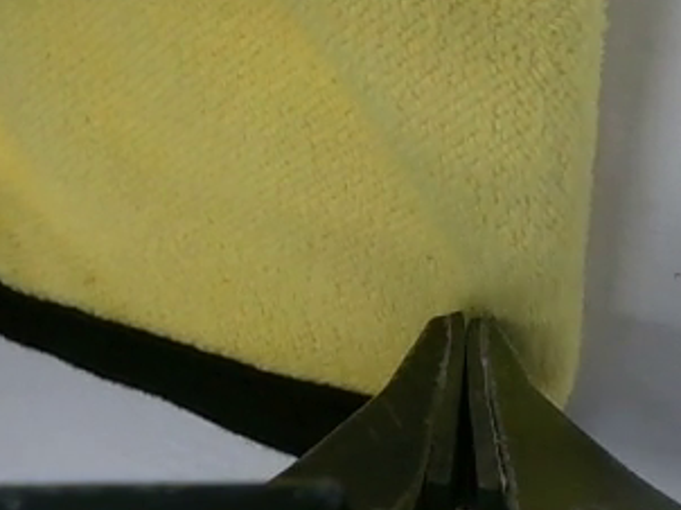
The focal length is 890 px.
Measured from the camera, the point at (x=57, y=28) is 15.9 cm away.
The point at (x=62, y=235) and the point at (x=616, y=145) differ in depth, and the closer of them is the point at (x=616, y=145).
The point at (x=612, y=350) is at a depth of 15.4 cm.
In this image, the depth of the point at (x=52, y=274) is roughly 17.9 cm.
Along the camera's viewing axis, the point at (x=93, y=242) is 17.3 cm out.
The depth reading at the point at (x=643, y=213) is 14.2 cm.
